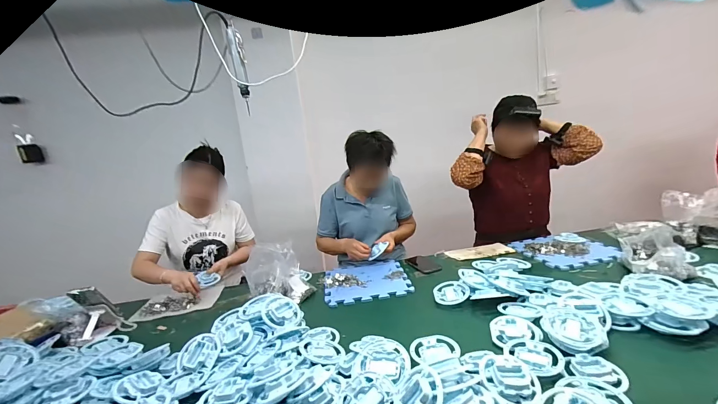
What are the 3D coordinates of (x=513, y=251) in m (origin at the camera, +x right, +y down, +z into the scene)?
(0.626, 0.202, 1.272)

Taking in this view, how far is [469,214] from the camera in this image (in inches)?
64.50

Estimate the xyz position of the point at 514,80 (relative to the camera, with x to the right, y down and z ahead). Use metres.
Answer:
(1.193, -0.936, 2.408)

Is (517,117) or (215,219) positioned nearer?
(517,117)

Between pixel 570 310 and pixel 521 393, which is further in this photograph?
pixel 570 310

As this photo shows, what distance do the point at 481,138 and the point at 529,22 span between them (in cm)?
156.8

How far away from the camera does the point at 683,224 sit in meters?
1.191

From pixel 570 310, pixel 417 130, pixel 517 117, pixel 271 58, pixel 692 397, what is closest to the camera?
pixel 692 397

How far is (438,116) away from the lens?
1.542m

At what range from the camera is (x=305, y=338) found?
80.2 centimetres

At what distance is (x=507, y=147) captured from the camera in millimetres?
1434

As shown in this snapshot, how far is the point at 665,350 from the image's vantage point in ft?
2.167

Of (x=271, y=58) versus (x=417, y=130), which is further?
(x=271, y=58)

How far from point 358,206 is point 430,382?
972 mm

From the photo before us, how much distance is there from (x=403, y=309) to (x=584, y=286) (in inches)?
20.22

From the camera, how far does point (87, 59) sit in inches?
40.20

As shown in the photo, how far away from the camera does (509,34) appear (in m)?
2.240

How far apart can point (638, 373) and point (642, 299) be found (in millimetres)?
246

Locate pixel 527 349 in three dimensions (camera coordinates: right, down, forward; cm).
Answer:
(36.5, 32.0, 67.8)

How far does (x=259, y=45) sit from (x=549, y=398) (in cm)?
218.5

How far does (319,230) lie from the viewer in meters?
1.525

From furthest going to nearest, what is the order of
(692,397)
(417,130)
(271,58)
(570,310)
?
(271,58) → (417,130) → (570,310) → (692,397)

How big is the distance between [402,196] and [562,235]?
0.689 meters
